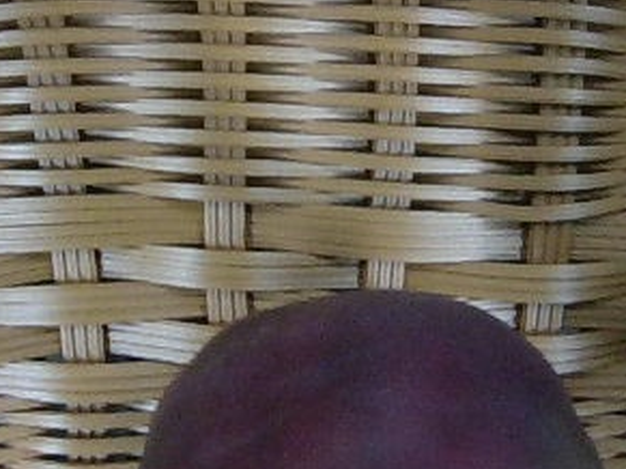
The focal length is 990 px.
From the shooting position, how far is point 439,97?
0.20 meters

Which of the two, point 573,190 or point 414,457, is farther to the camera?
point 573,190

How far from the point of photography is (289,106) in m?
0.20

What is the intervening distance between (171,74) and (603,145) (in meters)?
0.09

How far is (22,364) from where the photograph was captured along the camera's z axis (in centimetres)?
20.8

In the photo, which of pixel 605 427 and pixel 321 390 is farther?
pixel 605 427

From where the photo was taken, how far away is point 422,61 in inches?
7.86

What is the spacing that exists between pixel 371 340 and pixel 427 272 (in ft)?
0.21

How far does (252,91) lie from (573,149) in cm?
6.6

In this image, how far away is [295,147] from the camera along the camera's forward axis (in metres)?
0.20

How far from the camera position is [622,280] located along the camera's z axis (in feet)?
0.70

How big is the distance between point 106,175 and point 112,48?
0.99 inches

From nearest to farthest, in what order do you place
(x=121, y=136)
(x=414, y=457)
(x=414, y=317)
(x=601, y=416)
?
(x=414, y=457) < (x=414, y=317) < (x=121, y=136) < (x=601, y=416)

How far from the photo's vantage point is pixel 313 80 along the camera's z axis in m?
0.20

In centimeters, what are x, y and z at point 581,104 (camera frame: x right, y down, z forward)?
(5.5, -2.6, 20.2)

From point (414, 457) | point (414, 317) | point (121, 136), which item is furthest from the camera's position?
point (121, 136)

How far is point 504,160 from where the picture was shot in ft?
0.67

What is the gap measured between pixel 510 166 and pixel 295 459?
0.10m

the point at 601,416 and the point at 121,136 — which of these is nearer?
the point at 121,136

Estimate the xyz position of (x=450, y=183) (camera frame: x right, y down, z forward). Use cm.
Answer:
(2.8, -1.0, 20.4)

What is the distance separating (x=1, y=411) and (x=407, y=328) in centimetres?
10.2

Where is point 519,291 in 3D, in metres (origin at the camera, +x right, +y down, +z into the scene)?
(0.043, 0.012, 0.210)

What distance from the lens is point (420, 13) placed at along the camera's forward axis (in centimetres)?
19.3
